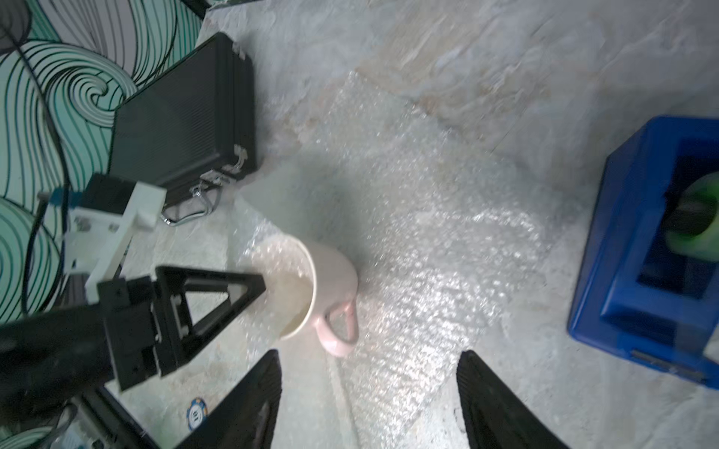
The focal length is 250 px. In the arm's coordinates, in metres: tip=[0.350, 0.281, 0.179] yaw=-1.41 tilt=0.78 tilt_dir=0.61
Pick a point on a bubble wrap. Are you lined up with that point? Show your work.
Bubble wrap: at (443, 223)
Spot straight below the gripper: (437, 315)
Error right in the image ~ 0.010 m
Error up in the image ~ 0.088 m
Image right, in the arm's axes = (cos(yaw), sin(yaw)) = (cos(-1.41), sin(-1.41)) = (0.160, -0.987)
Image up, in the arm's axes = (-sin(yaw), cos(yaw)) = (0.987, 0.160)
Move = error right * image right + error up * image up = 0.010 * (0.160, -0.987) + 0.088 * (0.987, 0.160) = (0.088, 0.004) m
New position = tip + move = (0.350, 0.281) + (0.088, 0.004) = (0.438, 0.285) m
Length of the move = sqrt(0.088**2 + 0.004**2) = 0.088 m
Lined up (within 0.02 m)? 0.088 >= 0.02, so no
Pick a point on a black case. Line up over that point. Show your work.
Black case: at (183, 130)
Spot straight below the gripper: (437, 315)
Error right in the image ~ -0.354 m
Error up in the image ~ 0.239 m
Image right, in the arm's axes = (cos(yaw), sin(yaw)) = (cos(-1.41), sin(-1.41)) = (0.160, -0.987)
Image up, in the arm's axes = (-sin(yaw), cos(yaw)) = (0.987, 0.160)
Move = error right * image right + error up * image up = -0.354 * (0.160, -0.987) + 0.239 * (0.987, 0.160) = (0.179, 0.388) m
New position = tip + move = (0.350, 0.281) + (0.179, 0.388) = (0.529, 0.669) m
Length of the move = sqrt(0.179**2 + 0.388**2) = 0.427 m
Lined up to begin with (within 0.02 m)? 0.427 >= 0.02, so no
